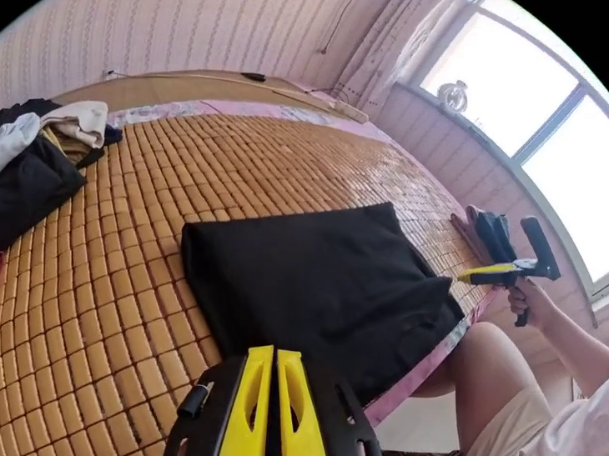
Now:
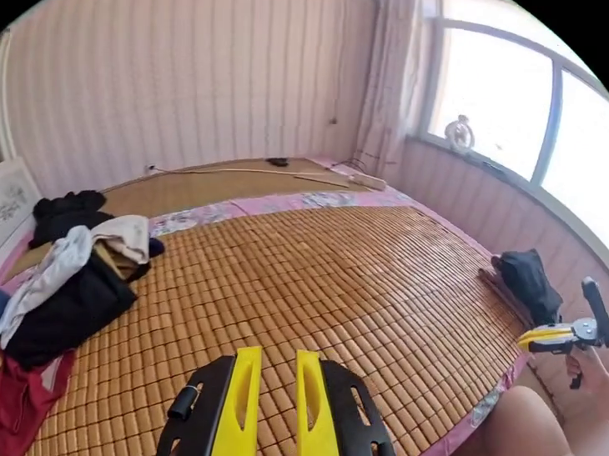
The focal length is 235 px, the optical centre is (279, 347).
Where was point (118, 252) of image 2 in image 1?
[68, 135]
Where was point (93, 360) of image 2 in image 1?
[25, 261]
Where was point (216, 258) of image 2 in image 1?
[185, 146]
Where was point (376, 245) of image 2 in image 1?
[358, 166]
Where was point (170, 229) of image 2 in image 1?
[129, 121]
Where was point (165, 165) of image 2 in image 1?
[126, 70]
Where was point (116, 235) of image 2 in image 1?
[70, 116]
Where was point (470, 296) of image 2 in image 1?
[443, 234]
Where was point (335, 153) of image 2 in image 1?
[316, 81]
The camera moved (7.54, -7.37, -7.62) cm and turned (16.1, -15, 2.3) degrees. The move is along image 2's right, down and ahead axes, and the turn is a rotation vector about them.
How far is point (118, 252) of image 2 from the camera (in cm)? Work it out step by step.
In image 1: (68, 135)
Lens distortion: too large to triangulate
Estimated depth ~ 55.3 cm
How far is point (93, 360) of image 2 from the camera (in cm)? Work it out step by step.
In image 1: (25, 261)
Lens distortion: too large to triangulate
Estimated depth ~ 43.5 cm
